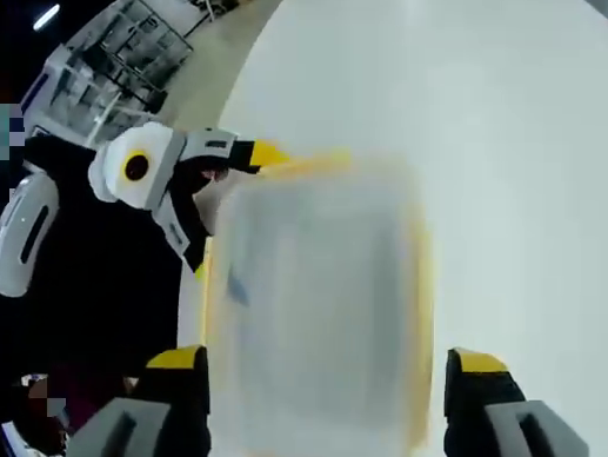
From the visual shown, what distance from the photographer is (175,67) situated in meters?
2.672

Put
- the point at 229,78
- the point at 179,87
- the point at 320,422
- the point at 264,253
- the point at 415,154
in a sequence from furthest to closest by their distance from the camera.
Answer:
the point at 179,87, the point at 229,78, the point at 264,253, the point at 415,154, the point at 320,422

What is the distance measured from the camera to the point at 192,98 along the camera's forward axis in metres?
2.033

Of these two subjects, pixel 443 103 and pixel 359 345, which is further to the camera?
pixel 443 103

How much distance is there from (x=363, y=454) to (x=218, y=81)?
2.501 meters

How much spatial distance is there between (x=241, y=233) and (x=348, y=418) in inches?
8.24

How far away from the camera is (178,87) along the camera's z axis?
2.408 metres

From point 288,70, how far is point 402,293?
1.174 ft

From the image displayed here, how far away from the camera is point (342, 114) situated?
0.842ft

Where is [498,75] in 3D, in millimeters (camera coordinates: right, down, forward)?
(225, -193, 187)

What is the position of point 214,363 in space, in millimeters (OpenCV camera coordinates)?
(-101, 144, 230)

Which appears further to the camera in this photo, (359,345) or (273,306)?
(273,306)

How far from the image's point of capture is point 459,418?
0.054 m

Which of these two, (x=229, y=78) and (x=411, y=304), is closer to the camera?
(x=411, y=304)

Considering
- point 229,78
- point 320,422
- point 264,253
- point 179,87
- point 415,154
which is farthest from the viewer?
point 179,87

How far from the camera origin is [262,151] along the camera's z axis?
21.6cm

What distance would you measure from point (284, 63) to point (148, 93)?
125.52 inches

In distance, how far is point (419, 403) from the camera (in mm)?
140

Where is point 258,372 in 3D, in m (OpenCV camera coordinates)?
(-0.047, 0.136, 0.206)

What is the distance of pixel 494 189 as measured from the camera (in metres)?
0.164

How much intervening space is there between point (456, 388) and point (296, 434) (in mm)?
176

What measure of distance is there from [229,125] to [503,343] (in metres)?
0.420

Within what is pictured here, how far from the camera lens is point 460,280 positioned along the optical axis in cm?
15.8
